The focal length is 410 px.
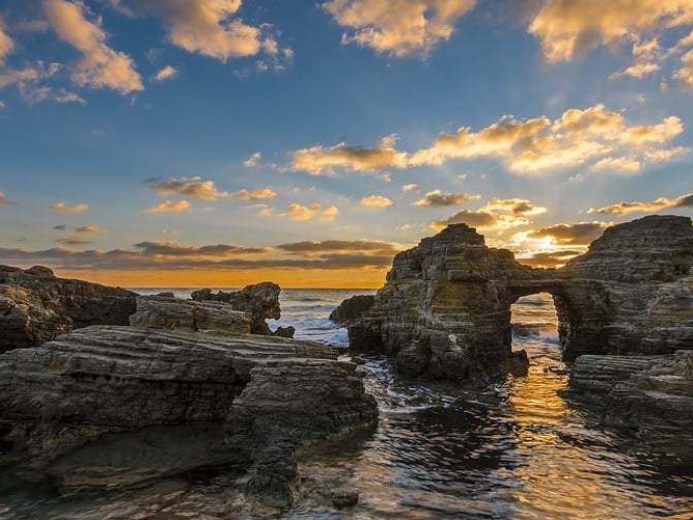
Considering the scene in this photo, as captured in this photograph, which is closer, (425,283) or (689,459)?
(689,459)

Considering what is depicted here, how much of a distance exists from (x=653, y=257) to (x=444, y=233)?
17913 millimetres

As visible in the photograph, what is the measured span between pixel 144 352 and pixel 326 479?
8.93 metres

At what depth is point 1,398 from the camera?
52.2ft

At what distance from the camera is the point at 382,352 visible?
39312mm

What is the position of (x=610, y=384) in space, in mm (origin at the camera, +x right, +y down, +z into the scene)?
(13586, 6401, 20836)

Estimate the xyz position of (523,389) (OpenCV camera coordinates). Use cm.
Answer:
(1091, 798, 2502)

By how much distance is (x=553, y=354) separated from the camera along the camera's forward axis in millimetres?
39146

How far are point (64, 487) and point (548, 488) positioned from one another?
14.0 m

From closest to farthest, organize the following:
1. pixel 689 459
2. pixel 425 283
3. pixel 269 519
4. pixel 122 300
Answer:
pixel 269 519, pixel 689 459, pixel 425 283, pixel 122 300

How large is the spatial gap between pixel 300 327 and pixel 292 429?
44.5 meters

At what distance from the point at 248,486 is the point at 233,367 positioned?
6.01 m

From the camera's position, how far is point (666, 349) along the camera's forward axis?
2340 centimetres

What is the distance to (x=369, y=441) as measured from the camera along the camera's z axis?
630 inches

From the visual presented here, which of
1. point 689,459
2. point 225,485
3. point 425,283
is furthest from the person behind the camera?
point 425,283

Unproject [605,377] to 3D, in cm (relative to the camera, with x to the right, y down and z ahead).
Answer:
(1363, 617, 2131)

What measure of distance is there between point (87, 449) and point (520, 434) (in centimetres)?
1642

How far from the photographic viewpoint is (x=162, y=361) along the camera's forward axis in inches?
636

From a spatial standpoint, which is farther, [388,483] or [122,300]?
[122,300]

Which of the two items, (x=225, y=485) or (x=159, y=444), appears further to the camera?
(x=159, y=444)

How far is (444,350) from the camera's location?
2781cm

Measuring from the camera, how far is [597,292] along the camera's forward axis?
34.4m

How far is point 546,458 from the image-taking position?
14.5m
